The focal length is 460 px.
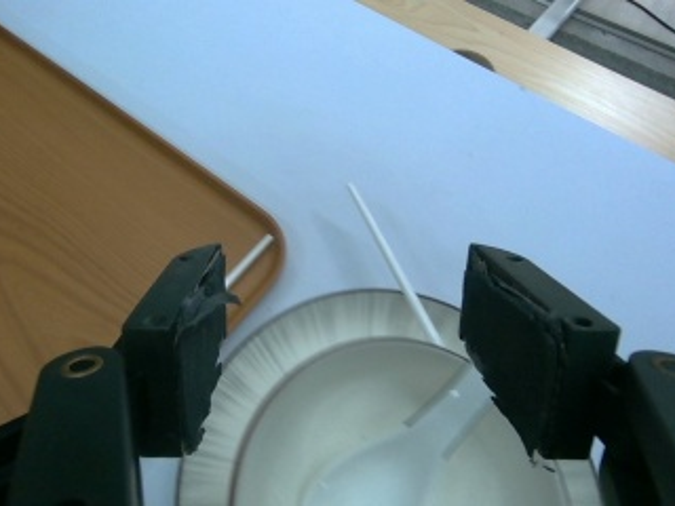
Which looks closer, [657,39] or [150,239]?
[150,239]

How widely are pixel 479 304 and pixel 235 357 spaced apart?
5.81 inches

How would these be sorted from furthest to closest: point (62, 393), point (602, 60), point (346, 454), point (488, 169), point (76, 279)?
point (602, 60)
point (488, 169)
point (76, 279)
point (346, 454)
point (62, 393)

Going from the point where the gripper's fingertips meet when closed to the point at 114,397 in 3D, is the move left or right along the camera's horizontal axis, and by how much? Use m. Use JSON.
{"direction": "left", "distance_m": 0.030}

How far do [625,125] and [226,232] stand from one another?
33.5 centimetres

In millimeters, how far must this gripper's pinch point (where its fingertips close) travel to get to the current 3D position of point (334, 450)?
131

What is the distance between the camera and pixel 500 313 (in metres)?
0.087

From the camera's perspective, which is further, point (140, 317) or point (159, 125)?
point (159, 125)

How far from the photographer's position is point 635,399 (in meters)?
0.064

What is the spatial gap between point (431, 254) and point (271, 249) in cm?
9.9

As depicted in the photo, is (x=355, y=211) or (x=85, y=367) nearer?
(x=85, y=367)

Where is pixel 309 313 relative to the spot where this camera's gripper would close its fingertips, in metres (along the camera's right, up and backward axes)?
(-0.015, -0.024, -0.120)

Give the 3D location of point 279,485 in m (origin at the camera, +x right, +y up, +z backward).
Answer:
(-0.026, -0.102, -0.200)

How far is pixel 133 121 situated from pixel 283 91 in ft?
0.363

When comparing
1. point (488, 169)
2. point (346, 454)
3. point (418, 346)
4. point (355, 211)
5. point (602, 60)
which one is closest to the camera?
point (418, 346)

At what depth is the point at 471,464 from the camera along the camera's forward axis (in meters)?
0.224

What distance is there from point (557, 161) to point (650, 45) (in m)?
1.500

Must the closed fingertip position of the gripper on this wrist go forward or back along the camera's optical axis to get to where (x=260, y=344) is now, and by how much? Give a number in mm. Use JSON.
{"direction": "forward", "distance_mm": 110}

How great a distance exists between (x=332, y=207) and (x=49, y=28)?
28.0cm

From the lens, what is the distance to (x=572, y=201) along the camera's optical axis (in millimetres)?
320

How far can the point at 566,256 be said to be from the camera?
299 millimetres

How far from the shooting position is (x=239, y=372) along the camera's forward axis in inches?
8.53

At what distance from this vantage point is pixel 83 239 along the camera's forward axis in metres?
0.263

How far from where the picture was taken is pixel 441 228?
29.9 centimetres

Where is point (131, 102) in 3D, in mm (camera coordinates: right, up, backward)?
(-150, 110, -322)

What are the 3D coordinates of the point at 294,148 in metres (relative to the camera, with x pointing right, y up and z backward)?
(-0.030, 0.073, -0.317)

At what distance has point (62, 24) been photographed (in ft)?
1.165
